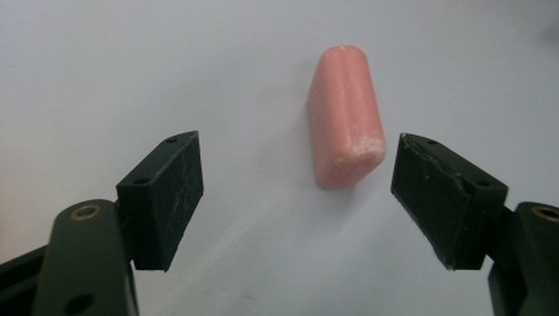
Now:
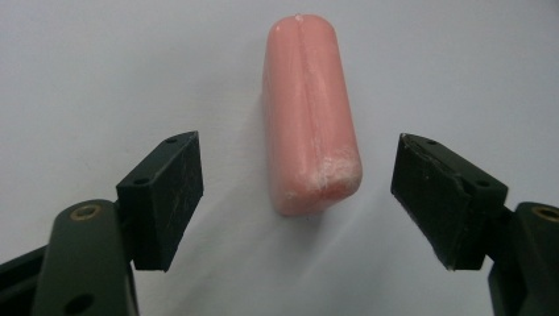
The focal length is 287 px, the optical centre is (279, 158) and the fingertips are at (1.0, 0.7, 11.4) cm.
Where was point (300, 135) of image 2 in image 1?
[345, 123]
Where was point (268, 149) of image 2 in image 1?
[314, 139]
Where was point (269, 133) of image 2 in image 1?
[317, 126]
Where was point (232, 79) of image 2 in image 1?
[283, 91]
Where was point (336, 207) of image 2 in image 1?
[364, 184]
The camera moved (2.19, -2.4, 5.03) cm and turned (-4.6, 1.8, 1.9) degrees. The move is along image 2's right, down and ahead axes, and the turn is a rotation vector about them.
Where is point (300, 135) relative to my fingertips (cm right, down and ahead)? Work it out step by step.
Match in image 1: (345, 123)
Lens distortion: small
Without the rotation = (345, 123) rotated by (4.6, -1.8, -1.9) degrees = (335, 98)
Shift in y = 98 - 135 = -37 px
Pixels from centre = 98 - 158 = -60 px
Depth = (focal length × move down - pixels from centre × move ahead) / shift = (287 × (-2.4) - (-60) × 5.03) / (-37) = (-688.8 - (-301.8)) / (-37) = -387 / (-37) = 10.5 cm
Right of the camera = (x - centre x) × depth / focal length = (300 - 279) × 10.5 / 287 = 0.8 cm
Down from the camera = (y - centre y) × depth / focal length = (135 - 158) × 10.5 / 287 = -0.8 cm
Offset = (right, down, depth) - fingertips = (0.8, -0.8, 10.5) - (1.0, 0.7, 11.4) = (-0.2, -1.5, -0.9) cm
Between the fingers? maybe
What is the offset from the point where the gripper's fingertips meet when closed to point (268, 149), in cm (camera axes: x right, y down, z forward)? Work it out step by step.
Match in image 1: (314, 139)
Lens distortion: small
Without the rotation = (314, 139) rotated by (4.6, -1.8, -1.9) degrees = (304, 115)
Shift in x = 304 - 268 = 36 px
Pixels from centre = 304 - 279 = 25 px
Depth = (focal length × move right - pixels from centre × move ahead) / shift = (287 × 2.19 - 25 × 5.03) / 36 = (628.53 - 125.75) / 36 = 502.78 / 36 = 14.0 cm
Right of the camera = (x - centre x) × depth / focal length = (268 - 279) × 14.0 / 287 = -0.5 cm
Down from the camera = (y - centre y) × depth / focal length = (149 - 158) × 14.0 / 287 = -0.4 cm
Offset = (right, down, depth) - fingertips = (-0.5, -0.4, 14.0) - (1.0, 0.7, 11.4) = (-1.5, -1.1, 2.6) cm
Between the fingers? no
